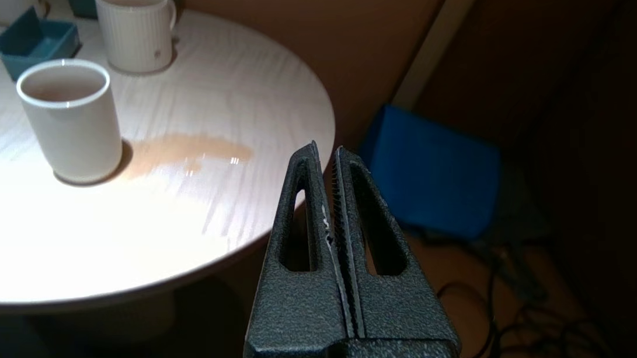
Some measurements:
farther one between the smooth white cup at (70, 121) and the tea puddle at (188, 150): tea puddle
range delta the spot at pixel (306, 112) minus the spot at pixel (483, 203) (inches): -11.2
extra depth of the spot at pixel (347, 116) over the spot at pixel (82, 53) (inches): 16.6
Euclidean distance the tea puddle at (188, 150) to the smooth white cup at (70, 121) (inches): 5.5
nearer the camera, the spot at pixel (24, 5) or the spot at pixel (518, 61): spot at pixel (24, 5)
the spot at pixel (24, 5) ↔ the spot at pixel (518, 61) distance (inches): 35.3
